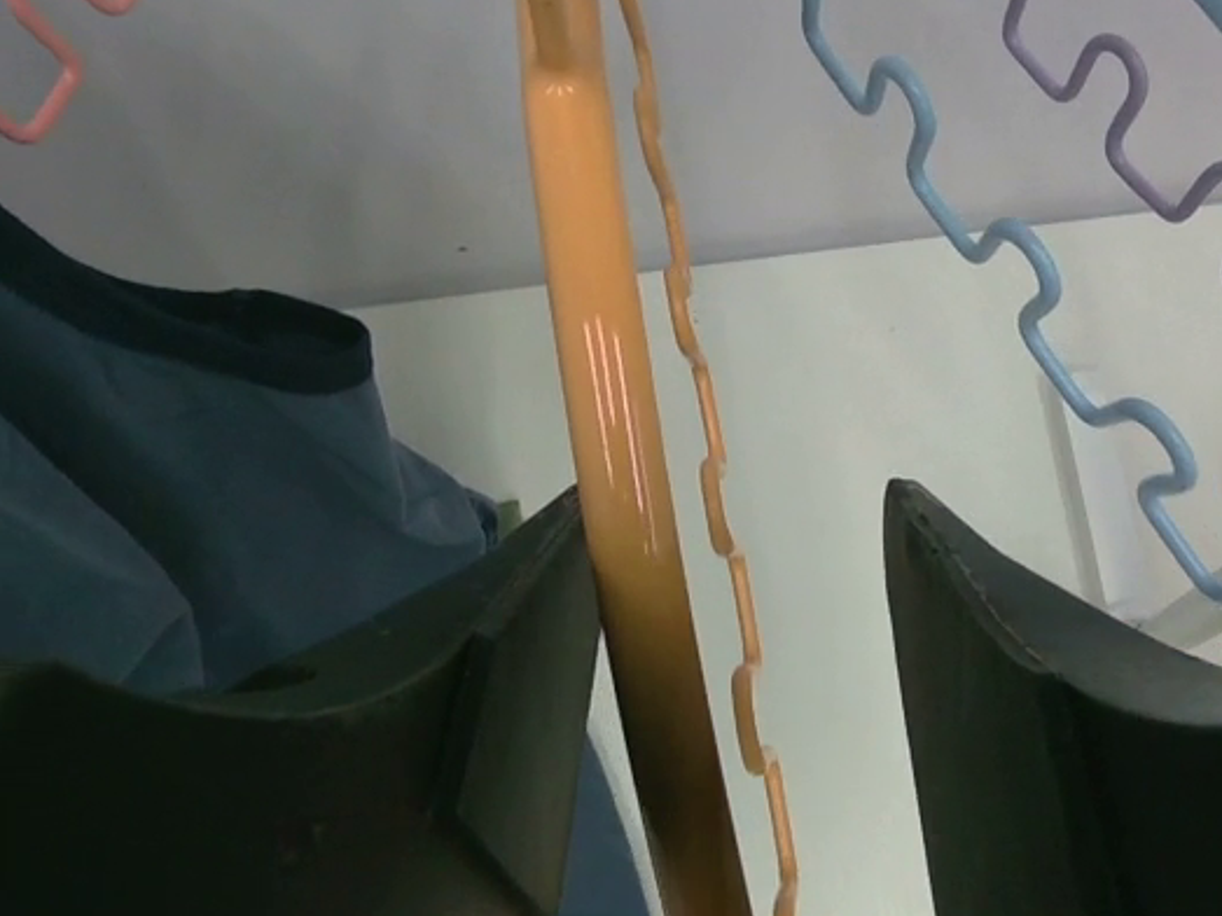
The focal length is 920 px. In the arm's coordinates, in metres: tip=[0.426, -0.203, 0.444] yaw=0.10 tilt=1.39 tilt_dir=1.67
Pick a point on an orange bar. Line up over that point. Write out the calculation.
Orange bar: at (568, 106)
Going straight down, the gripper lands at: (747, 790)
Offset right in the image ≈ -0.024 m
Offset up in the image ≈ 0.038 m
Image right, in the arm's axes = (cos(yaw), sin(yaw)) = (cos(0.10), sin(0.10)) = (0.995, 0.100)
Image up, in the arm's axes = (-sin(yaw), cos(yaw)) = (-0.100, 0.995)
Move = offset right · image right + offset up · image up = -0.024 · (0.995, 0.100) + 0.038 · (-0.100, 0.995) = (-0.028, 0.035) m
Goal = tip + move = (0.426, -0.203) + (-0.028, 0.035) = (0.398, -0.168) m
Distance to move = √((-0.028)² + 0.035²) = 0.045 m
Lined up already (within 0.02 m)? 0.045 ≥ 0.02, so no
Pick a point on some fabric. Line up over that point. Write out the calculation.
Fabric: at (204, 503)
Going straight down, the gripper lands at: (747, 790)
Offset right in the image ≈ -0.200 m
Offset up in the image ≈ 0.069 m
Image right, in the arm's axes = (cos(yaw), sin(yaw)) = (cos(0.10), sin(0.10)) = (0.995, 0.100)
Image up, in the arm's axes = (-sin(yaw), cos(yaw)) = (-0.100, 0.995)
Move = offset right · image right + offset up · image up = -0.200 · (0.995, 0.100) + 0.069 · (-0.100, 0.995) = (-0.206, 0.049) m
Goal = tip + move = (0.426, -0.203) + (-0.206, 0.049) = (0.220, -0.154) m
Distance to move = √((-0.206)² + 0.049²) = 0.212 m
Lined up already (within 0.02 m)? 0.212 ≥ 0.02, so no
